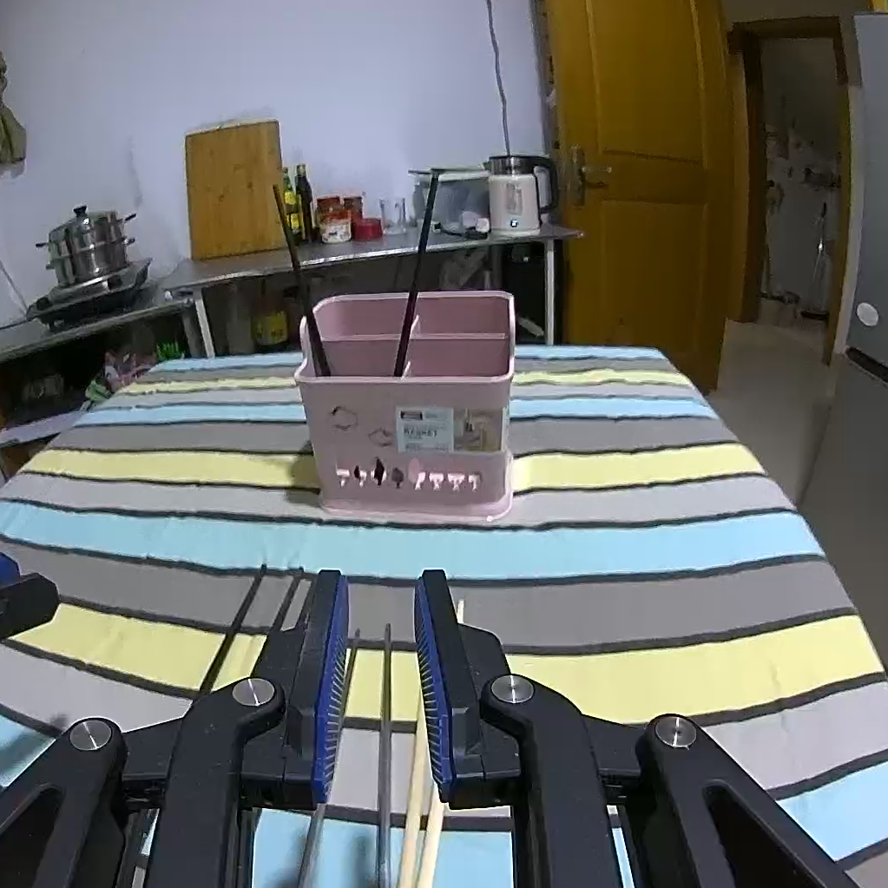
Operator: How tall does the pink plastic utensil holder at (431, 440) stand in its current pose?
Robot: As it sits, the pink plastic utensil holder at (431, 440) is 12 cm tall.
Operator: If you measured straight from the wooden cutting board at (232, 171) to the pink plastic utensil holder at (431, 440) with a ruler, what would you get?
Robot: The pink plastic utensil holder at (431, 440) lies at a distance from the wooden cutting board at (232, 171) of about 152 cm.
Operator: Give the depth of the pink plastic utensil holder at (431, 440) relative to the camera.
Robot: The z-distance from the camera to the pink plastic utensil holder at (431, 440) is 35 cm.
